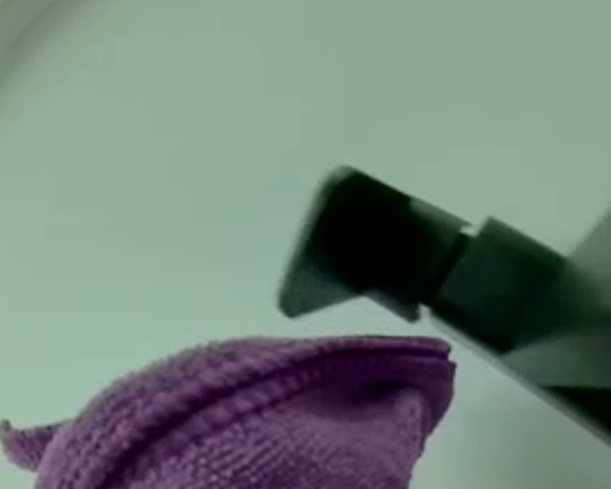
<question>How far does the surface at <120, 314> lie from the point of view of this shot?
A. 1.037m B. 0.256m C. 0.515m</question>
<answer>B</answer>
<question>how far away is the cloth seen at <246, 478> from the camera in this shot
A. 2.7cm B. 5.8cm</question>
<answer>B</answer>
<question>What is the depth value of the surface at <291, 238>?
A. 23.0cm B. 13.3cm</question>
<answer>A</answer>
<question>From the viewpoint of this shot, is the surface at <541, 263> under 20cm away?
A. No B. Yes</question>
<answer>B</answer>
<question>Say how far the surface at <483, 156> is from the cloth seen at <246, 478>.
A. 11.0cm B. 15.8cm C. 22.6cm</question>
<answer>C</answer>
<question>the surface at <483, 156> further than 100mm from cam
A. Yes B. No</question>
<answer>A</answer>
